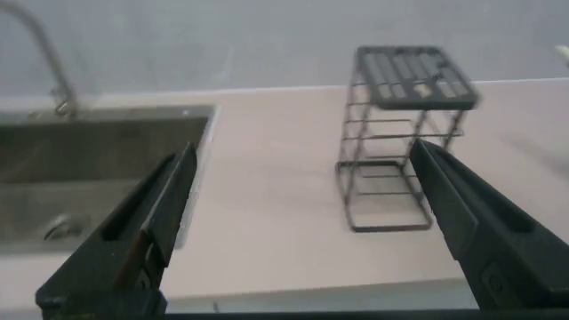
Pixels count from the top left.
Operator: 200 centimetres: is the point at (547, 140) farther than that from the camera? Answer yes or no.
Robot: No
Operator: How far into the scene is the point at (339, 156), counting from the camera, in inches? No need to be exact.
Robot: It's roughly 23 inches from the lens.
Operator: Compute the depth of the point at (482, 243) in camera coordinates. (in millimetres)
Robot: Around 84 millimetres.
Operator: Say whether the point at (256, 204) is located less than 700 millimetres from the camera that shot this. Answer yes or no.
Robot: Yes
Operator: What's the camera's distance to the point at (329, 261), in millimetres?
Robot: Looks like 395 millimetres.
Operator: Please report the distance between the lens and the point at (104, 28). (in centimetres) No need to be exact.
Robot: Roughly 71 centimetres.
